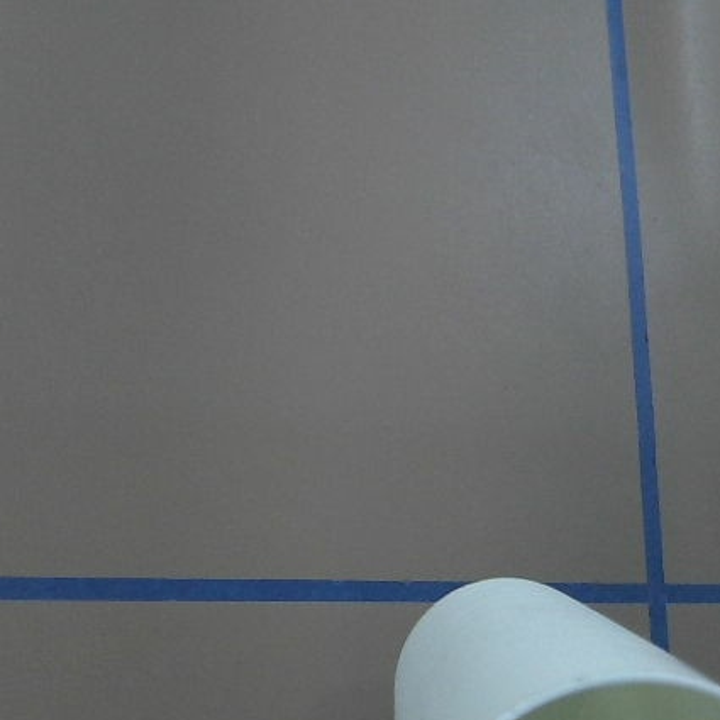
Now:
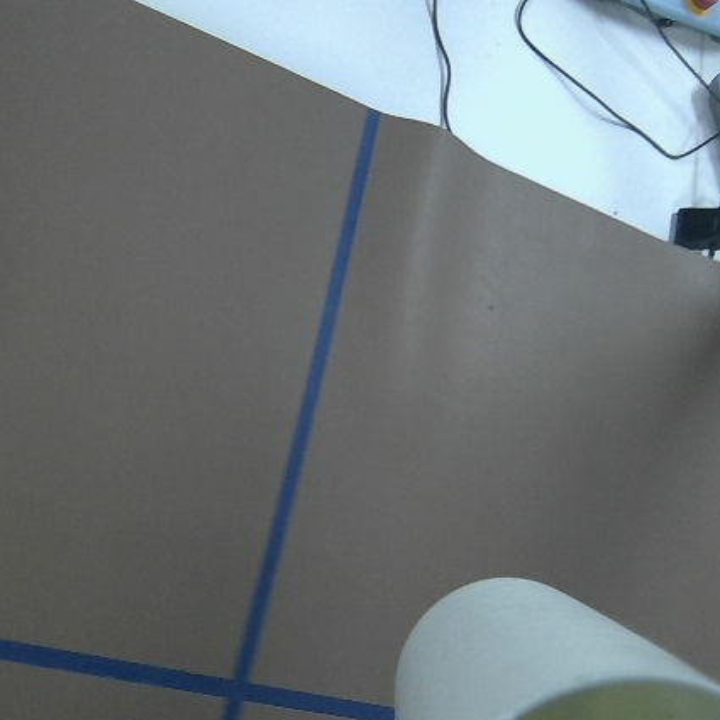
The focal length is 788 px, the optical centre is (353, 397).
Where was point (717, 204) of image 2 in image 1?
out of view
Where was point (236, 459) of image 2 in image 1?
[581, 350]
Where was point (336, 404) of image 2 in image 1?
[665, 269]
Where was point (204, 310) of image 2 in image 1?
[504, 200]
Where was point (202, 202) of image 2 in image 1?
[469, 85]
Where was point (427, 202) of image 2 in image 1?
[699, 26]
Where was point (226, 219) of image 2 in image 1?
[498, 97]
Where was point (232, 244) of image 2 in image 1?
[512, 122]
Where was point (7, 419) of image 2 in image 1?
[349, 355]
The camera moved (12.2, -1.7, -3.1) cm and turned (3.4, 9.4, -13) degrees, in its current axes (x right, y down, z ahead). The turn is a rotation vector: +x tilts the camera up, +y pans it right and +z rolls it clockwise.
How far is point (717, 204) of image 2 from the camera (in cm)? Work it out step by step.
Same point in image 1: out of view, so can't triangulate
Depth by eye: about 84.3 cm
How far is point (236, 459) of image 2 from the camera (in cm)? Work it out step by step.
Same point in image 1: (581, 350)
Lens distortion: small
Corrected for the turn = (581, 350) rotated by (-3.4, -9.4, 13) degrees = (446, 434)
Disparity in x = 446 - 236 = 210 px
Pixels from centre = 446 - 353 = 93 px
Depth = (focal length * move right - pixels from centre * move ahead) / disparity = (788 * 12.2 - 93 * (-3.1)) / 210 = (9613.6 - (-288.3)) / 210 = 9901.9 / 210 = 47.2 cm
